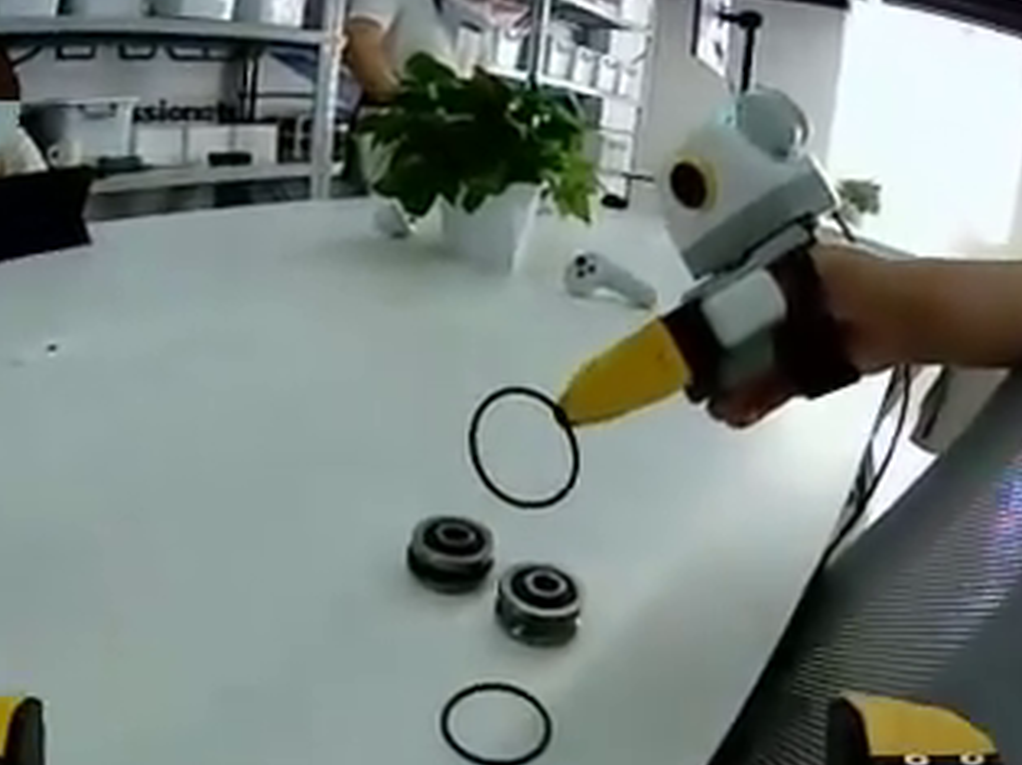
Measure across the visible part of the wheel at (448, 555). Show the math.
Physical size ≈ 4.1 cm
Edge pixels: (408, 555), (493, 555)
Apparent size = 493 − 408 = 85 px
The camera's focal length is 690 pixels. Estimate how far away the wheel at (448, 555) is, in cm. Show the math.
Distance from the camera = focal length × physical size ÷ apparent size = 690 × 4.1 ÷ 85 = 33.3 cm
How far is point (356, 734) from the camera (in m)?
0.239
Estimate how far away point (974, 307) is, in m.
0.269
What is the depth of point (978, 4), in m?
3.630
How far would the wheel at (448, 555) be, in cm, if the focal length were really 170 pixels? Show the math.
Distance from the camera = focal length × physical size ÷ apparent size = 170 × 4.1 ÷ 85 = 8.2 cm
